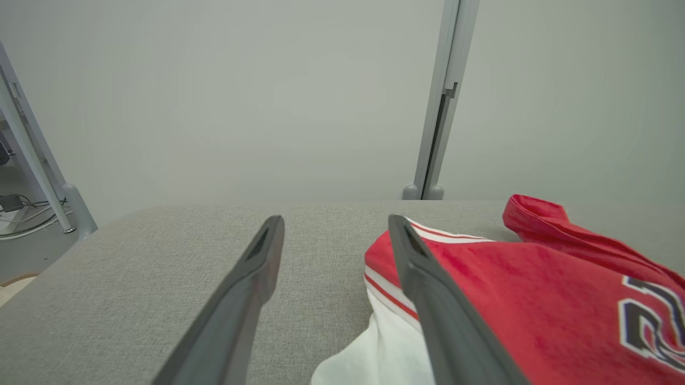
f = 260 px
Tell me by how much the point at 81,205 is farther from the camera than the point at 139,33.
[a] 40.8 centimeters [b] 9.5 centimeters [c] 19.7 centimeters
c
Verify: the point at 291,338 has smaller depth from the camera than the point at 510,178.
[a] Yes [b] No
a
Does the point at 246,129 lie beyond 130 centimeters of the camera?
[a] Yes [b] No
b
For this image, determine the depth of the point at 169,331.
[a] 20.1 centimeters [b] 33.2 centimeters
a
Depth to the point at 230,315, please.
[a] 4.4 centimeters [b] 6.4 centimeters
b
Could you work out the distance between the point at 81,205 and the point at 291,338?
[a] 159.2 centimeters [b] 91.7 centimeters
b
